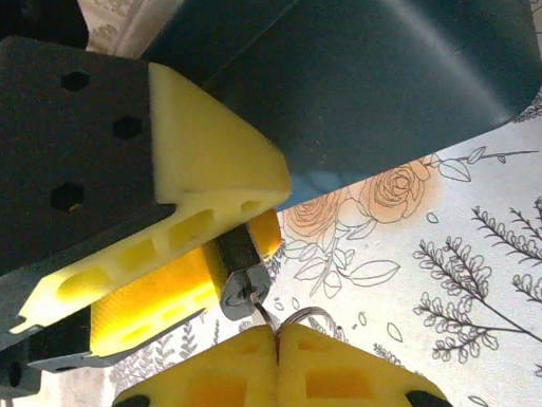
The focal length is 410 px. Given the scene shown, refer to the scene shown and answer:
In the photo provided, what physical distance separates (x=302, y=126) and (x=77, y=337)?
0.081 m

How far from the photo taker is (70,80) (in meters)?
0.084

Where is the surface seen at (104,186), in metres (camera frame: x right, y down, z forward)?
(-0.030, -0.003, 0.073)

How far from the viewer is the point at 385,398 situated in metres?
0.062

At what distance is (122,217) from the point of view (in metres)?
0.071

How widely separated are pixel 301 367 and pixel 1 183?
6.1 centimetres

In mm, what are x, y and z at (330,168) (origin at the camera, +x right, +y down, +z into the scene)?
(17, -10, 121)

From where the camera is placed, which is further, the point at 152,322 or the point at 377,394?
the point at 152,322

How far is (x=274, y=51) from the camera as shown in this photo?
0.089 m

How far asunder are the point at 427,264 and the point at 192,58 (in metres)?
0.089

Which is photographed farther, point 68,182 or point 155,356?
point 155,356

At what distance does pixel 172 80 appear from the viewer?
3.44 inches

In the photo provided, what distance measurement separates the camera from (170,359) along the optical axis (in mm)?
235

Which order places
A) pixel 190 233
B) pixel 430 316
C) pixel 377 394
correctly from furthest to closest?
pixel 430 316, pixel 190 233, pixel 377 394

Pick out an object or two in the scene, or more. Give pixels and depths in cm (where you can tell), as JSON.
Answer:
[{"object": "blue painted tin", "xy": [374, 53], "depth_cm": 8.4}, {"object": "padlock", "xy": [244, 277], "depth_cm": 9.7}, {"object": "wire key ring", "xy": [309, 314]}]

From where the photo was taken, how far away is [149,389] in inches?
2.60

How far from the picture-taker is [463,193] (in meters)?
0.122

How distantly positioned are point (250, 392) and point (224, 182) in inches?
1.55
